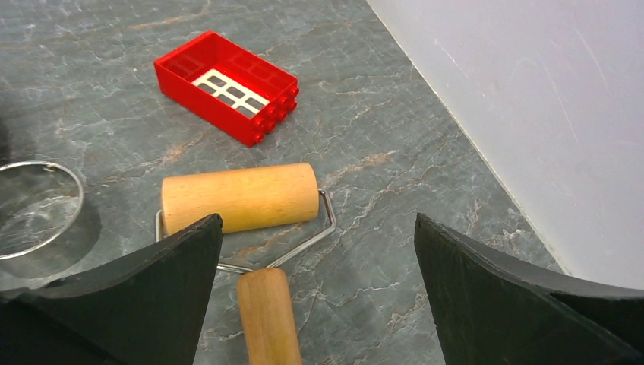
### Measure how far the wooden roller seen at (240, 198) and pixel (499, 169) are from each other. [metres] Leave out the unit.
0.263

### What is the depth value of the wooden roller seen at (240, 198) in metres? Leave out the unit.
0.198

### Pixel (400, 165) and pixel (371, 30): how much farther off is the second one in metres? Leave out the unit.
0.115

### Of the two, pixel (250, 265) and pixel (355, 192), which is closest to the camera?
pixel (250, 265)

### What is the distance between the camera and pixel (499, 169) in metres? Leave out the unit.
0.327

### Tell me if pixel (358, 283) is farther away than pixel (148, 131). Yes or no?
No

